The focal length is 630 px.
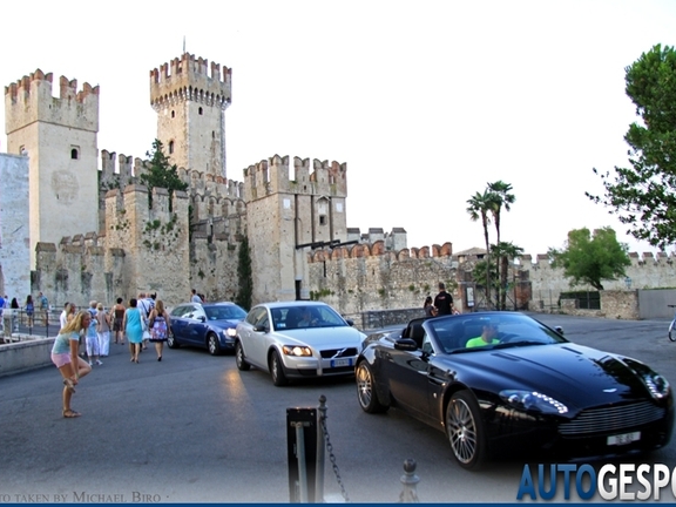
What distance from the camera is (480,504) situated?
483 centimetres

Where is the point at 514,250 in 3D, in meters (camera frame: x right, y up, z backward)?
(9.30, 0.15, -33.14)

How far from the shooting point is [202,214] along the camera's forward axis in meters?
51.9

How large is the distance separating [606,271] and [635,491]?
47.4 meters

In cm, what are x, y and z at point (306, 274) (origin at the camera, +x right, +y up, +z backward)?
(-209, -138, -4221)

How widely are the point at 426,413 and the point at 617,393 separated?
2.05 metres

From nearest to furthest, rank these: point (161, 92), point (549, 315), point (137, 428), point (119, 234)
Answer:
point (137, 428) < point (549, 315) < point (119, 234) < point (161, 92)

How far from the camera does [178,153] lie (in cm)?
6891

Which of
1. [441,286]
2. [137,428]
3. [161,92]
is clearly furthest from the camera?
[161,92]

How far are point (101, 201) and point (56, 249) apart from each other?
545 inches

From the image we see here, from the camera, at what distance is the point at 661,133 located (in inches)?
600

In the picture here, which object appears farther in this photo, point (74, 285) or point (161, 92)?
point (161, 92)

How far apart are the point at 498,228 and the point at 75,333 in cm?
2827

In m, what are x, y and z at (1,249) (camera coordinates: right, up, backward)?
(-15.07, 0.18, -28.19)

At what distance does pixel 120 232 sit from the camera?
125ft

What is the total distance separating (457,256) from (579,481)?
29.6 m

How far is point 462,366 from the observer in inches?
248

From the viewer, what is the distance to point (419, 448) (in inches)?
267

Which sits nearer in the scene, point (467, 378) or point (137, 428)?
point (467, 378)

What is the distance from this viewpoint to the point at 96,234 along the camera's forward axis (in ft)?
130

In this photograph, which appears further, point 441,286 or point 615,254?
point 615,254

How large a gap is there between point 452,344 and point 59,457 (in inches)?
181

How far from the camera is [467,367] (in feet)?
20.4
